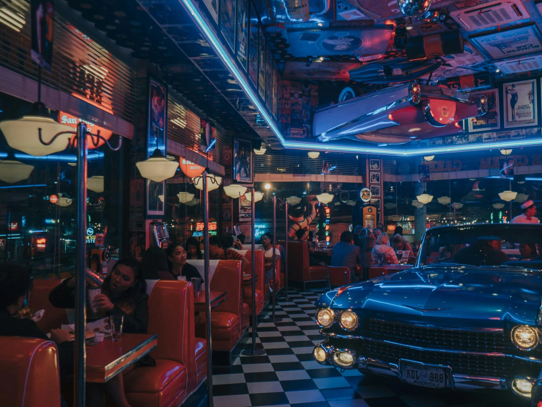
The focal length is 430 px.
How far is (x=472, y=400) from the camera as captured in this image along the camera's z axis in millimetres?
3440

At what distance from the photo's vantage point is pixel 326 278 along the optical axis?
992cm

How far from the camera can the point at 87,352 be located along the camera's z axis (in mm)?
2356

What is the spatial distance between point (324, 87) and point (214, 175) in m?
4.78

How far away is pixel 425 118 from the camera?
8.72 meters

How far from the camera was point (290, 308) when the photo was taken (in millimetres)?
7714

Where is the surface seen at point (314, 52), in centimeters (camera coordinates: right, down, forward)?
(94, -321, 907)

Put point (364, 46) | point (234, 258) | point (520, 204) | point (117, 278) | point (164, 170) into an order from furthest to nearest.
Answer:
point (520, 204)
point (364, 46)
point (234, 258)
point (164, 170)
point (117, 278)

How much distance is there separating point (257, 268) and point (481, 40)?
653 cm

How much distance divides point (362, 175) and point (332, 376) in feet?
34.6

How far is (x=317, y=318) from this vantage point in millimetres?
3584

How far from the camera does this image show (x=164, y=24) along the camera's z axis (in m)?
4.33

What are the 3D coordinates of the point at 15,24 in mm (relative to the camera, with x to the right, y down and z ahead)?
(-2151, -1513, 3734)

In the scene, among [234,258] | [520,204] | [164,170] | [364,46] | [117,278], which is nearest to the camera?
[117,278]

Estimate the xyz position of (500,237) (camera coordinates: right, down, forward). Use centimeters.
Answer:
(214, 32, 390)

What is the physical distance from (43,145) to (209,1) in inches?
94.3

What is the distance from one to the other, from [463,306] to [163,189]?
15.6 feet

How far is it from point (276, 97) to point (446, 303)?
8.44 metres

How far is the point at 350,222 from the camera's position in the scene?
14387mm

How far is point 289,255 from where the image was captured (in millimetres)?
10001

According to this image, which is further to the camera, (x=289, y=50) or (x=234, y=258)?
(x=289, y=50)

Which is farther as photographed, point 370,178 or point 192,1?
point 370,178

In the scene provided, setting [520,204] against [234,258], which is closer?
[234,258]
